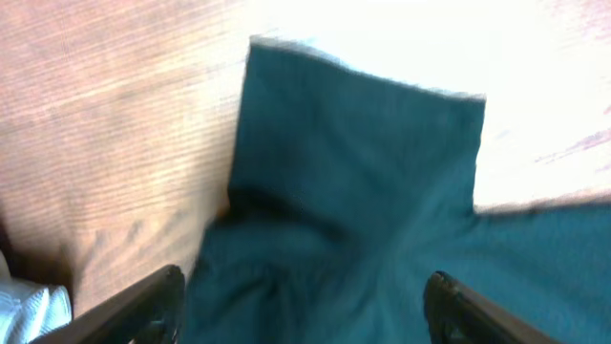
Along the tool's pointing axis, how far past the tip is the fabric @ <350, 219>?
Around 11.2 centimetres

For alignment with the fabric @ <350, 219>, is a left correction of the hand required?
No

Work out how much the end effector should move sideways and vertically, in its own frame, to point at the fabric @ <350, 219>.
Right by 3.2 centimetres; down by 5.3 centimetres

